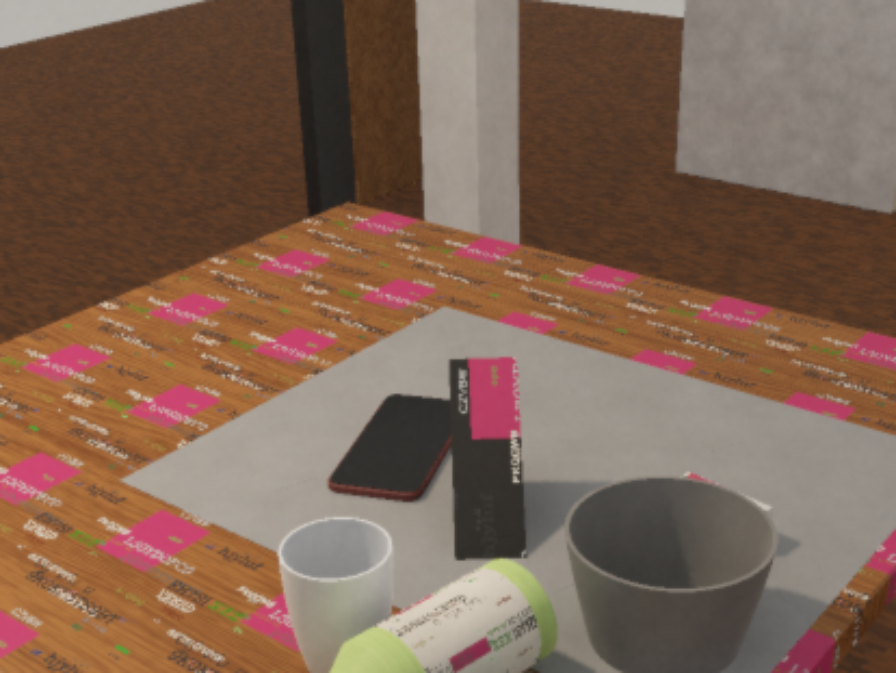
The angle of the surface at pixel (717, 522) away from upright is 11 degrees.
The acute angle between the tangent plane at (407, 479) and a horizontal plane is 0 degrees.
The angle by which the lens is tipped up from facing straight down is 65 degrees.
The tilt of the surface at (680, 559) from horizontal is 77 degrees.
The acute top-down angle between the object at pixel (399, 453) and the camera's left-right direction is 74 degrees.
